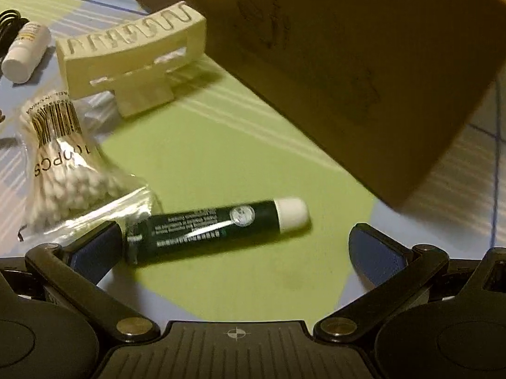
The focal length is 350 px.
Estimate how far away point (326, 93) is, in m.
0.15
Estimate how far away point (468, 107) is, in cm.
9.5
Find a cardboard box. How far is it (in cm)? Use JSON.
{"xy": [365, 38], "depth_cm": 11.6}
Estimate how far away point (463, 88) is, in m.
0.09
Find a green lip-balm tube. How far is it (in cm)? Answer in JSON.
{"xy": [160, 235], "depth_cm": 14.2}
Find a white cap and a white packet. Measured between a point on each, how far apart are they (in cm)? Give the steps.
White cap: at (292, 210), depth: about 14.5 cm
White packet: at (77, 191), depth: about 14.4 cm
Difference across the image: about 9.5 cm
Depth difference = 14.5 - 14.4 = 0.1 cm
Distance = sqrt(difference across the image^2 + depth difference^2) = sqrt(9.5^2 + 0.1^2) = 9.5 cm
